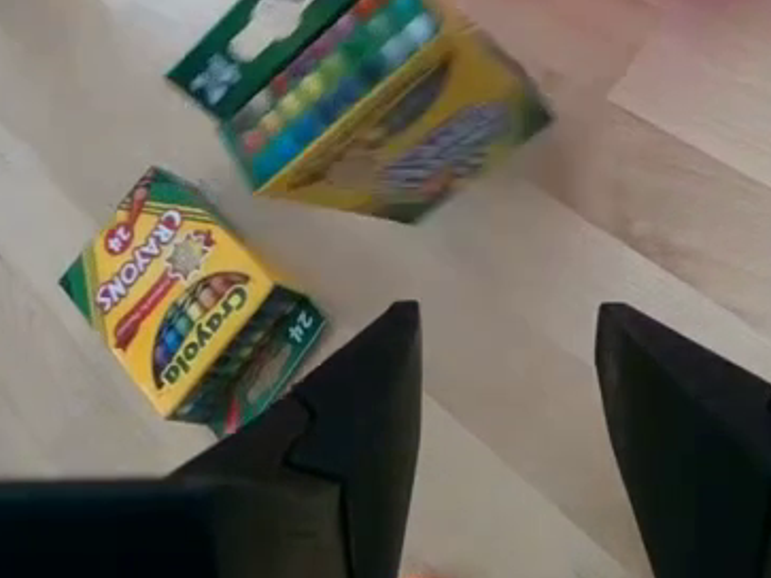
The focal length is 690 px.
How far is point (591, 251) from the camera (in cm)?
27.0
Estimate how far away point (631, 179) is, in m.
0.274
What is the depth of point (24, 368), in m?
0.345
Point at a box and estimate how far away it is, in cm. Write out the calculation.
Pixel: (209, 328)
Edge pixels: (127, 371), (247, 248)
Apparent size = √((247 - 127)² + (371 - 248)²) = 172 px
True size ≈ 7.3 cm
Depth = focal length · true size / apparent size = 690 · 7.3 / 172 = 29.3 cm
